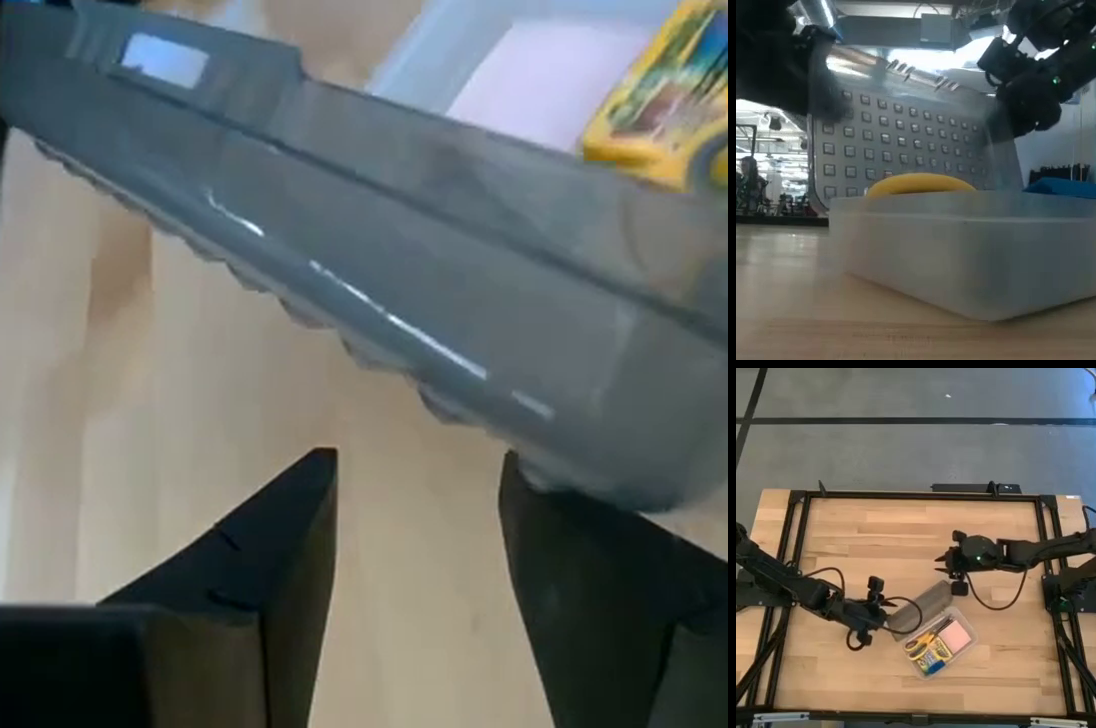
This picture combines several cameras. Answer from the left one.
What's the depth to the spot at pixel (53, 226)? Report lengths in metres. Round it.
0.44

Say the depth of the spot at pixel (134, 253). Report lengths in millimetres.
382

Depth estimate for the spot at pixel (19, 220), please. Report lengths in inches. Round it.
18

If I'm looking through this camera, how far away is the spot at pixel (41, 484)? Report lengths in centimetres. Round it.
33

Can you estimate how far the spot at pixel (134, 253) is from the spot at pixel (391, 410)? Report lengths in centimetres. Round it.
21

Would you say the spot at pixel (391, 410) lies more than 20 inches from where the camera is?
no

